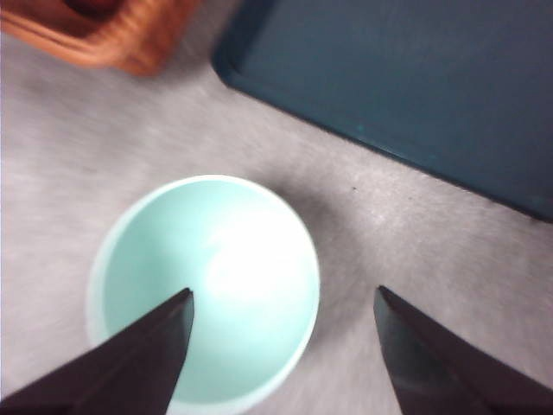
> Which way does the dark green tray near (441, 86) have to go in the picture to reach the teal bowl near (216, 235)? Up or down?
Down.
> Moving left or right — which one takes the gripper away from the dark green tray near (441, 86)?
Left.
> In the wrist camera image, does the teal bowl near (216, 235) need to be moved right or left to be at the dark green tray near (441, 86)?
Right.
